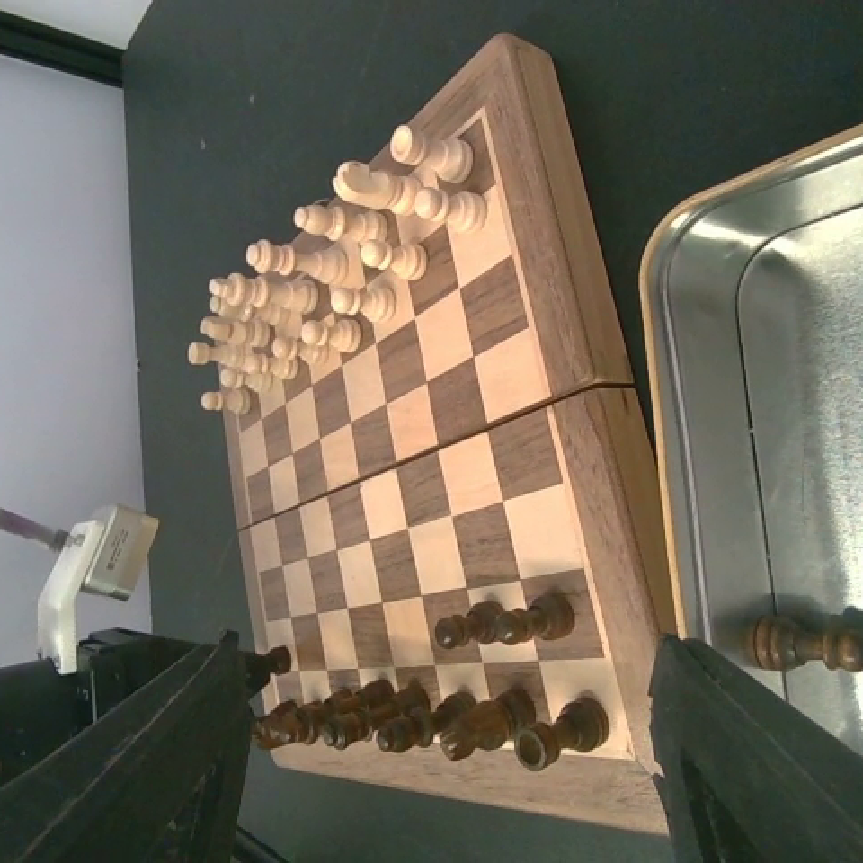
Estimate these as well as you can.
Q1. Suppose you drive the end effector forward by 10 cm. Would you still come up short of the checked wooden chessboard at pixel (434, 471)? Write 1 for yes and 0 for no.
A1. 1

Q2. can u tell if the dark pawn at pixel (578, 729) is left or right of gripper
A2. right

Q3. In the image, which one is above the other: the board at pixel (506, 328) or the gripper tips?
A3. the board at pixel (506, 328)

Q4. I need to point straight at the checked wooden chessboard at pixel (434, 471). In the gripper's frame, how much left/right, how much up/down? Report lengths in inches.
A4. 0.2 to the left, 2.9 down

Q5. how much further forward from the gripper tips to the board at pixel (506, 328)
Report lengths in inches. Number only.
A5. 7.3

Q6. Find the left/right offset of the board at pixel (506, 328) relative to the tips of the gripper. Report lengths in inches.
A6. 0.9 to the right

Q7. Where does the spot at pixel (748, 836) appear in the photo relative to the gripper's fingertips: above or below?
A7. below

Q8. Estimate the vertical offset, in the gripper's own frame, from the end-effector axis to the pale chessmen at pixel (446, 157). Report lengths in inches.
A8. 1.9 up

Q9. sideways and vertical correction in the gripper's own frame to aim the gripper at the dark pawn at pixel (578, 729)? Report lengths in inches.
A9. 1.7 to the right, 4.5 down

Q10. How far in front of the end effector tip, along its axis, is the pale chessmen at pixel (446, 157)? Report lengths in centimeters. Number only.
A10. 22.2

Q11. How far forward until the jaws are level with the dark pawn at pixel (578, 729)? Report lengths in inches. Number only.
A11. 3.7

